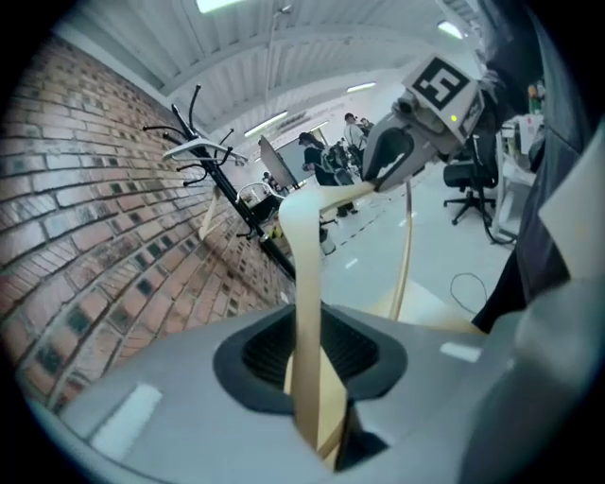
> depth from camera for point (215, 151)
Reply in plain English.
I'd say 19.1 in.
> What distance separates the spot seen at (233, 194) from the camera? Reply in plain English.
21.4 in or so.
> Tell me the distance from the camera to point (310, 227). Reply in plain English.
Point (310, 227) sits about 5.5 in away.
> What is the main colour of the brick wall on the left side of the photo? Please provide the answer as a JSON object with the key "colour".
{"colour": "reddish-brown"}
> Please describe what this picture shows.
The picture is a fisheye view of an indoor workspace in which grippers are near a pale, bar-like object, with a brick wall, a dark stand with several arms, an office chair and people in the background.
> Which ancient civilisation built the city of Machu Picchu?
Machu Picchu was built by the Inca civilisation.
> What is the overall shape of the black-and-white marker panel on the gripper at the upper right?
Roughly square.
